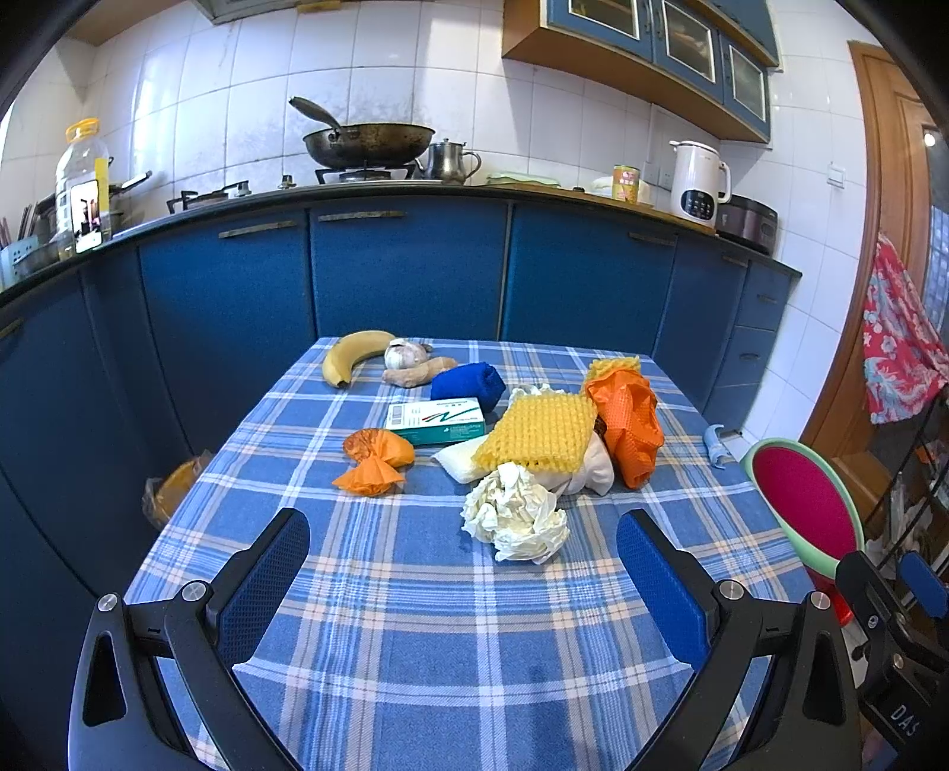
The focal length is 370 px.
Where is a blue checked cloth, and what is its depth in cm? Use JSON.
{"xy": [407, 649], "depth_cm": 17.4}
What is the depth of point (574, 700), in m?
0.146
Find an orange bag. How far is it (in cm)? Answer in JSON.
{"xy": [377, 448], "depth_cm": 30.2}
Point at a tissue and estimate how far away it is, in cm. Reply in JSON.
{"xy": [509, 512], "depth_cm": 22.6}
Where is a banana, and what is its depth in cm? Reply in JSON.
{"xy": [357, 346], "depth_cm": 47.0}
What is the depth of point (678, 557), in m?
0.078
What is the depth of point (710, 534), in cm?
24.7
